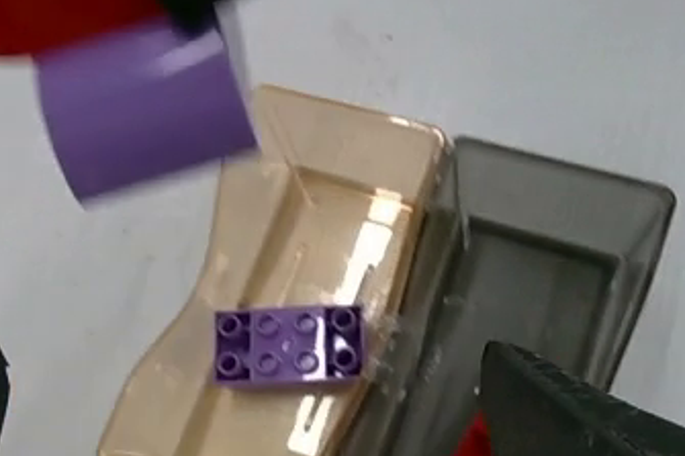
Operator: Which of the purple brick located at [291, 346] and the tan-orange tray located at [201, 434] is the more distant one from the gripper's fingertips?
Robot: tan-orange tray
Operator: Is the smoky grey tray located at [589, 234] to the right of the purple brick located at [291, 346] or to the left of it, in the image?
Robot: right
Operator: Image-space vertical direction needed to move the smoky grey tray located at [589, 234] onto the tan-orange tray located at [201, 434]: up or down?
Robot: down
